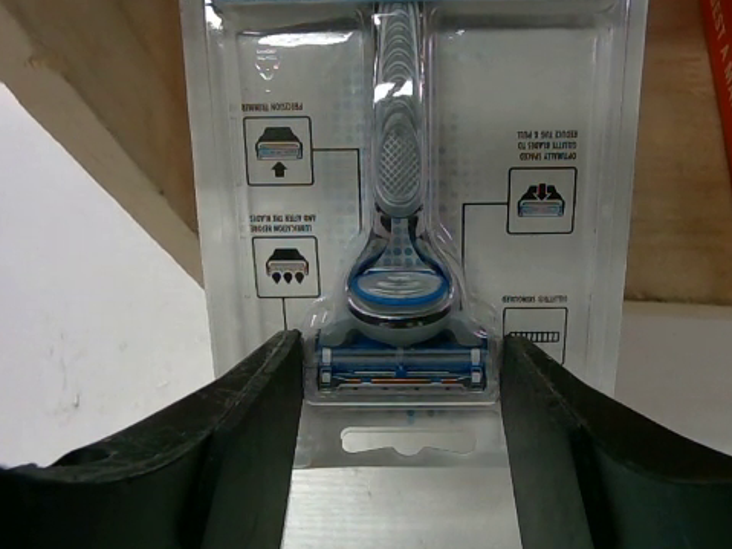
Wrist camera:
Relative to the camera, the upright blister card seen at 407,204 sits at a depth of 134 mm.
Of the spot at 46,311 and the spot at 543,436, nearest the camera position is the spot at 543,436.
A straight line from the spot at 663,340 to the upright blister card seen at 407,204 would be 328 mm long.
Measured from the camera, the closer of the spot at 317,57 and the spot at 663,340 is the spot at 317,57.
The actual distance between the spot at 535,465 and the spot at 46,311 is close to 425 mm.
In the real scene, the spot at 127,176 and the spot at 317,57 are separated by 52 mm, point to point.
